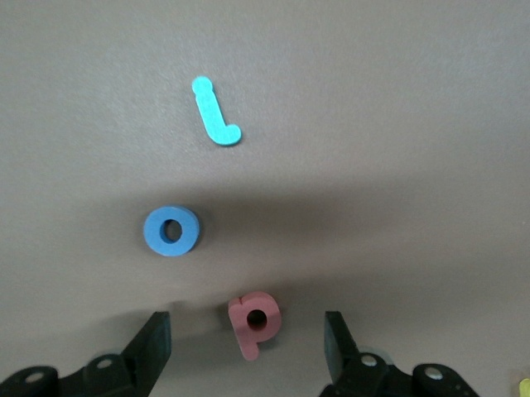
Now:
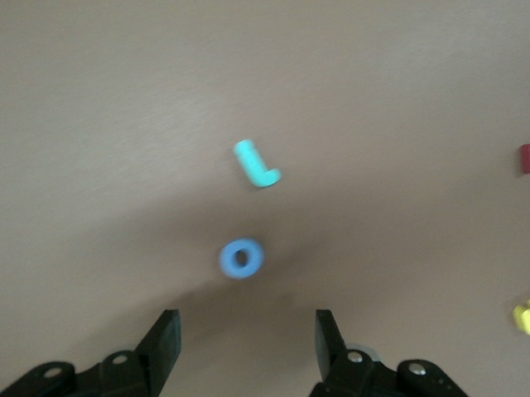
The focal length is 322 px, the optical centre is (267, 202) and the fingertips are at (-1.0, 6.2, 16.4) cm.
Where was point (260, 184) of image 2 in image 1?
[217, 140]
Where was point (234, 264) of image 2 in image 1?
[163, 237]
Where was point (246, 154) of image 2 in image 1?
[201, 95]
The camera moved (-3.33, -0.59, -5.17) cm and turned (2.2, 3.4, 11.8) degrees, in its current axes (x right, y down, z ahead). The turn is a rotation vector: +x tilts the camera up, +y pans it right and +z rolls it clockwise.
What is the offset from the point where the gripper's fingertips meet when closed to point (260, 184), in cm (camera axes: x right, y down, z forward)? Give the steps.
In image 1: (217, 140)
Lens distortion: small
Without the rotation = (217, 140) rotated by (-2.2, -3.4, -11.8) degrees = (187, 166)
Disparity in x = 187 - 260 = -73 px
Pixels from centre = 187 - 267 = -80 px
Depth = (focal length * move right - pixels from centre * move ahead) / disparity = (322 * (-3.33) - (-80) * (-5.17)) / (-73) = (-1072.26 - 413.6) / (-73) = -1485.86 / (-73) = 20.4 cm
Right of the camera = (x - centre x) * depth / focal length = (260 - 267) * 20.4 / 322 = -0.4 cm
Down from the camera = (y - centre y) * depth / focal length = (184 - 202) * 20.4 / 322 = -1.1 cm
Offset = (right, down, depth) - fingertips = (-0.4, -1.1, 20.4) - (-1.0, 6.2, 16.4) = (0.6, -7.3, 4.0) cm
Between the fingers? no
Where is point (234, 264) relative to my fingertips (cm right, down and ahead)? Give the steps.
In image 1: (163, 237)
Lens distortion: small
Without the rotation = (163, 237) rotated by (-2.2, -3.4, -11.8) degrees = (152, 273)
Disparity in x = 152 - 234 = -82 px
Pixels from centre = 152 - 267 = -115 px
Depth = (focal length * move right - pixels from centre * move ahead) / disparity = (322 * (-3.33) - (-115) * (-5.17)) / (-82) = (-1072.26 - 594.55) / (-82) = -1666.81 / (-82) = 20.3 cm
Right of the camera = (x - centre x) * depth / focal length = (234 - 267) * 20.3 / 322 = -2.1 cm
Down from the camera = (y - centre y) * depth / focal length = (264 - 202) * 20.3 / 322 = 3.9 cm
Offset = (right, down, depth) - fingertips = (-2.1, 3.9, 20.3) - (-1.0, 6.2, 16.4) = (-1.1, -2.3, 3.9) cm
Between the fingers? no
